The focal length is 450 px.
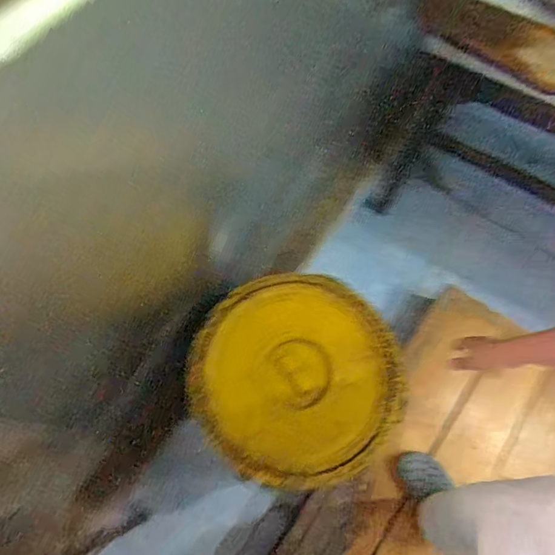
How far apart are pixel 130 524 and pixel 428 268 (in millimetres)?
1290

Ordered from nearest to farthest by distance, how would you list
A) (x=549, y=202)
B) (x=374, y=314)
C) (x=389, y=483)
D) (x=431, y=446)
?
(x=374, y=314) → (x=389, y=483) → (x=431, y=446) → (x=549, y=202)

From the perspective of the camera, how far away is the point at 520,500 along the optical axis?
0.65m

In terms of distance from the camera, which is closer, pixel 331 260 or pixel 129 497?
pixel 129 497

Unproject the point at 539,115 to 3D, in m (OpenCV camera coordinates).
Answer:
(0.681, -0.421, 1.157)

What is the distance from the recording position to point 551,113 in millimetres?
1152

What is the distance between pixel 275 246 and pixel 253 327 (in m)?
0.61

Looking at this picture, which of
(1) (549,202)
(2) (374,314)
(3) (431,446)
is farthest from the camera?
(1) (549,202)

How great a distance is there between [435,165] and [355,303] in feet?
2.02

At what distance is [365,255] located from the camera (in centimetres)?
160.0

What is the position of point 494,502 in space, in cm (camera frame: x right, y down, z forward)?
(33.4, 34.6, 68.4)

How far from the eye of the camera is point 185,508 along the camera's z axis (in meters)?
1.32

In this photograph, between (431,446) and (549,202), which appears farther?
(549,202)

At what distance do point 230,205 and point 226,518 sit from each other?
0.96 meters

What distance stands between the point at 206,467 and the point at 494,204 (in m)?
1.29

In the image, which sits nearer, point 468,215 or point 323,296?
point 323,296

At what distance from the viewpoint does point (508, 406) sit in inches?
50.74

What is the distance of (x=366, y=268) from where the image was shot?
1.64 meters

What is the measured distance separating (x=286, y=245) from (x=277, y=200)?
24.6cm

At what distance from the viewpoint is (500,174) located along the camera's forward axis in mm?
1445

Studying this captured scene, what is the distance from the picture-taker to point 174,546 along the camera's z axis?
1268 millimetres

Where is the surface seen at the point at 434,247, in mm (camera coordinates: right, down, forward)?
(565, -108, 1607)

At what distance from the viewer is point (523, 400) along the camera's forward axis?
50.29 inches
